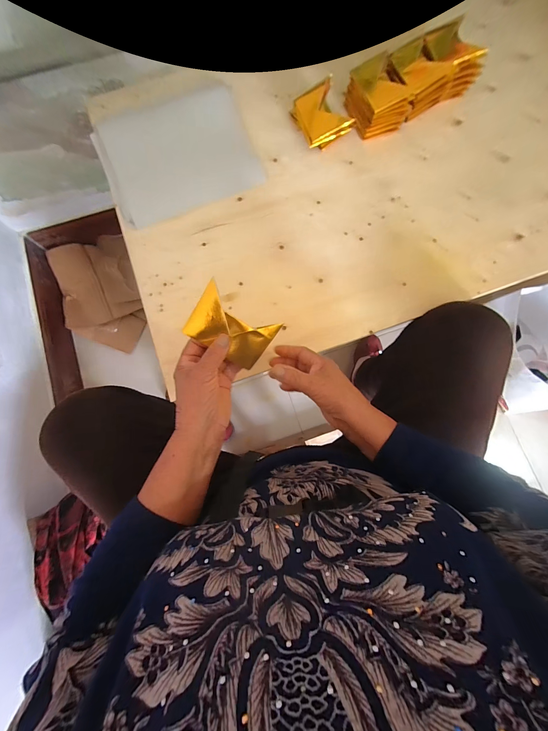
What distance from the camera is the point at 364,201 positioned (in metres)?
0.501

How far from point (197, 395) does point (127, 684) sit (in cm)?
19.9

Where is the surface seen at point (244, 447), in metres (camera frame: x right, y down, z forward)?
(-0.084, 0.234, 0.794)

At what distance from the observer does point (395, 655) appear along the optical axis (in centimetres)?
14.2

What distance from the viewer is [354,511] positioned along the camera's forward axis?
0.736 feet

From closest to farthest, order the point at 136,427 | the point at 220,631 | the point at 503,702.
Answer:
the point at 503,702 < the point at 220,631 < the point at 136,427

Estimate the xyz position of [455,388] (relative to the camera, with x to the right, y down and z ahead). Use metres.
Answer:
(0.273, 0.035, 0.415)

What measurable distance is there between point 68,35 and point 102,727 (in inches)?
35.27

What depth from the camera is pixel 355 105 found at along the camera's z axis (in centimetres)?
51.5

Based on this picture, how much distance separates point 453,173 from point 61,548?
0.990 metres

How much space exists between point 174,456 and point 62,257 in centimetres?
94.4

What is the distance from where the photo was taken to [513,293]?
2.250ft

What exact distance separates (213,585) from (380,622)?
106 millimetres

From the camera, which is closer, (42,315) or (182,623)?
(182,623)

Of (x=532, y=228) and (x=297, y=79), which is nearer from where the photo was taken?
(x=532, y=228)

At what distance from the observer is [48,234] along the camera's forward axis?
84.5 cm

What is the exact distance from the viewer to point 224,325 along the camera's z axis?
0.333 metres

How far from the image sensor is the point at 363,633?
151mm

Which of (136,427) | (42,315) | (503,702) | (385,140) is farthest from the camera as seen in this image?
(42,315)

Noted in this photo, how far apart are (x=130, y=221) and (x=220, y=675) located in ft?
1.956

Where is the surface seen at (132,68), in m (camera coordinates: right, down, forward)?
(-0.298, -0.625, 0.581)

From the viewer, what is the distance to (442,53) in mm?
500

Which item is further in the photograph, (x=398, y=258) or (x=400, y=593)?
(x=398, y=258)
